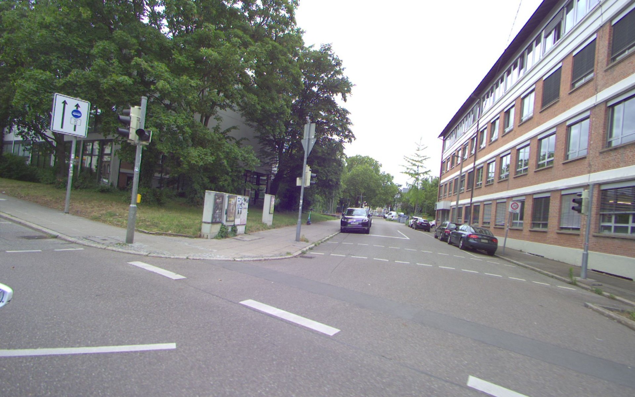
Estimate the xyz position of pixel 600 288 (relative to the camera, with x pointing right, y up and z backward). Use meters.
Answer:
(8.35, -2.33, -9.67)

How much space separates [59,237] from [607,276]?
1850 cm

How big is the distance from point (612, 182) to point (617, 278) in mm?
4039

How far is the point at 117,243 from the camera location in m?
7.79

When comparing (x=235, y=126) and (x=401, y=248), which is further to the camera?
(x=235, y=126)

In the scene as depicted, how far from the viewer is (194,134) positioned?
1601 cm

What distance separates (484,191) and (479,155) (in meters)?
4.66

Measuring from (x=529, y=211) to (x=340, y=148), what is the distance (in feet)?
49.1

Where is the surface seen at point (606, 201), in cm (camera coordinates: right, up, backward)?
(1285, 25, -1459)

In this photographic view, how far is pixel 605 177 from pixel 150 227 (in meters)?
18.6

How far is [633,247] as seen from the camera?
493 inches

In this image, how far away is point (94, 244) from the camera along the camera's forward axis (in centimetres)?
729

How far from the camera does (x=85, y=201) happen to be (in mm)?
14198

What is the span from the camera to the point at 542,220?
19799mm

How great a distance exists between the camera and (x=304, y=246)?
480 inches

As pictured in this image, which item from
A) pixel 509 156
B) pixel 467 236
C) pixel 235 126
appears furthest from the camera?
pixel 235 126

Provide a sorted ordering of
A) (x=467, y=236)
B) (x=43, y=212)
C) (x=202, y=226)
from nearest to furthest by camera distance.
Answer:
1. (x=202, y=226)
2. (x=43, y=212)
3. (x=467, y=236)

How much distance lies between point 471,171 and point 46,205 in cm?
3573

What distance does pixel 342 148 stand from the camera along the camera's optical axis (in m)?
30.0

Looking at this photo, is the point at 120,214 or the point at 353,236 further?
the point at 353,236

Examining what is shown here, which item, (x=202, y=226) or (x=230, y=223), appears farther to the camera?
(x=230, y=223)

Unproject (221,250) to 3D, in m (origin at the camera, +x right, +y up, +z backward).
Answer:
(-2.59, -1.10, -8.62)

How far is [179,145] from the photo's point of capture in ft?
46.2
